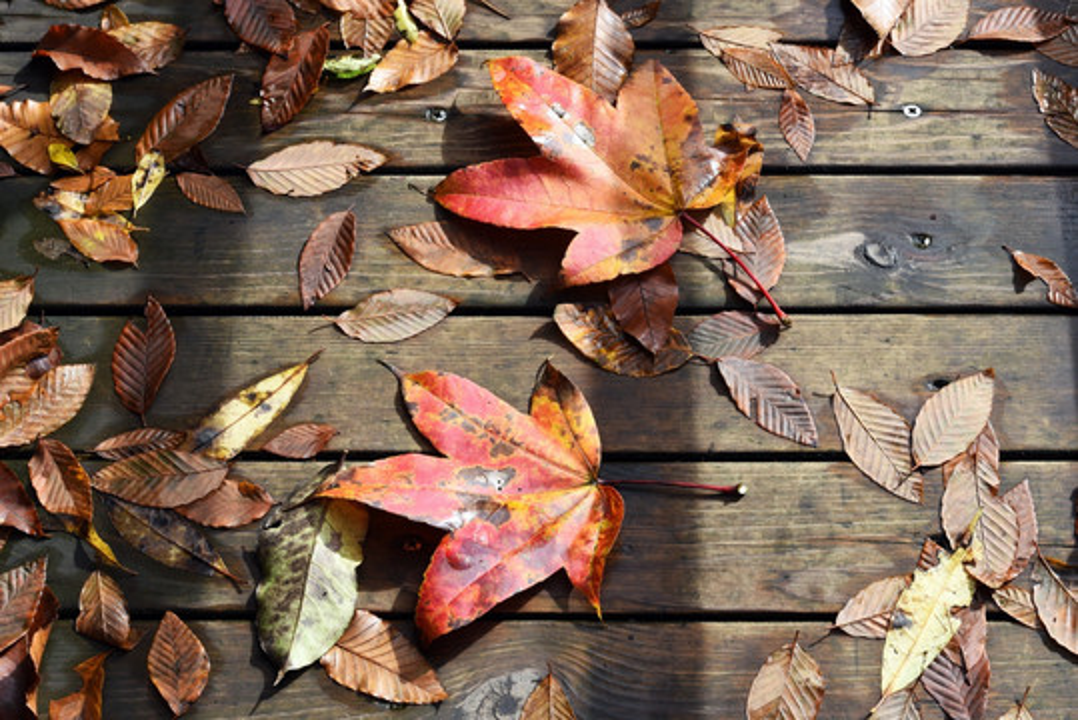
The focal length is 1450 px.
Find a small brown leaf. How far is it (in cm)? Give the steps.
Location: (313, 167)
Endpoints: (251, 179), (385, 157)
Apparent span = sqrt((385 - 251)^2 + (179 - 157)^2) = 136 px
Real span ≈ 8.8 cm
Distance = focal length * real span / apparent span = 1450 * 8.8 / 136 = 93.8 cm
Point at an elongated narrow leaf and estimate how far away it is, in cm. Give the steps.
Location: (309, 581)
Endpoints: (279, 681), (327, 503)
Apparent span = sqrt((327 - 279)^2 + (681 - 503)^2) = 184 px
Real span ≈ 10.5 cm
Distance = focal length * real span / apparent span = 1450 * 10.5 / 184 = 82.7 cm
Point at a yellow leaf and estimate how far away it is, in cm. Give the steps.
Location: (925, 621)
Endpoints: (885, 697), (965, 549)
Apparent span = sqrt((965 - 885)^2 + (697 - 549)^2) = 168 px
Real span ≈ 9.7 cm
Distance = focal length * real span / apparent span = 1450 * 9.7 / 168 = 83.7 cm
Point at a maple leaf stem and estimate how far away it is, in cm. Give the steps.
Location: (681, 485)
Endpoints: (599, 481), (747, 491)
Apparent span = sqrt((747 - 599)^2 + (491 - 481)^2) = 148 px
Real span ≈ 8.8 cm
Distance = focal length * real span / apparent span = 1450 * 8.8 / 148 = 86.2 cm
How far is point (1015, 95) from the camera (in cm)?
96.6
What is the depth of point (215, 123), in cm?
95.4
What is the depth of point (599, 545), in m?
0.827
